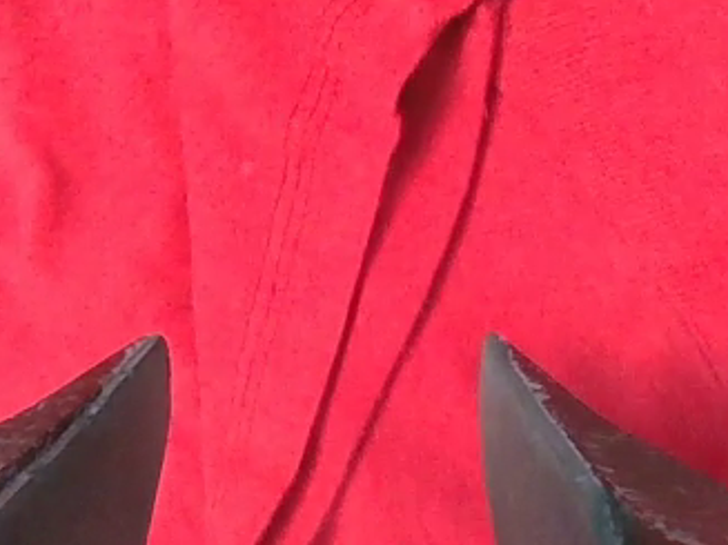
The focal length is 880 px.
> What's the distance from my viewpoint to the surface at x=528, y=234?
around 180 millimetres
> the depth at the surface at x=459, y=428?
around 198 millimetres
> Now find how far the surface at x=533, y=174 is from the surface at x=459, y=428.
around 60 millimetres
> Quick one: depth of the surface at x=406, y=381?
around 201 millimetres
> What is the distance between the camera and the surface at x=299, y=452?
around 213 millimetres
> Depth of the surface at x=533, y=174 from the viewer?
around 176 millimetres
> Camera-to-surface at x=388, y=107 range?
around 182 millimetres
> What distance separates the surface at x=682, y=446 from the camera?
around 179 millimetres
